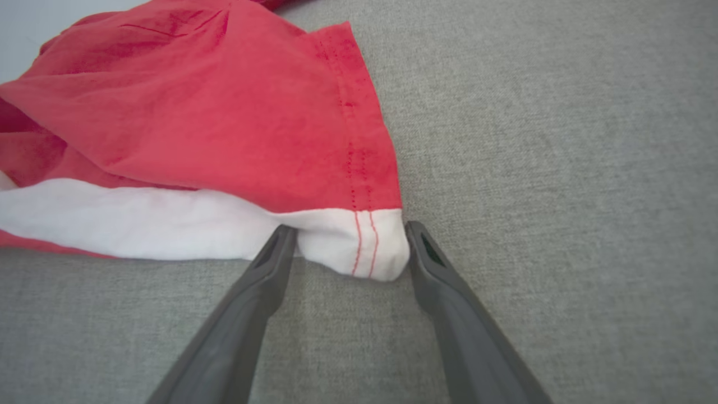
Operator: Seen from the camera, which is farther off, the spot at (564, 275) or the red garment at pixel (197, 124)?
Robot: the red garment at pixel (197, 124)
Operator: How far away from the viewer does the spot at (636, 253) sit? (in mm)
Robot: 80mm
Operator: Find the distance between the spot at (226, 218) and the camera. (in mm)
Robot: 115mm
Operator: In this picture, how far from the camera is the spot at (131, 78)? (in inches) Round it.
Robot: 6in
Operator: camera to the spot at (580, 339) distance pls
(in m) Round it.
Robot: 0.07m
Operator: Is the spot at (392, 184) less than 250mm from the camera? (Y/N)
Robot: Y
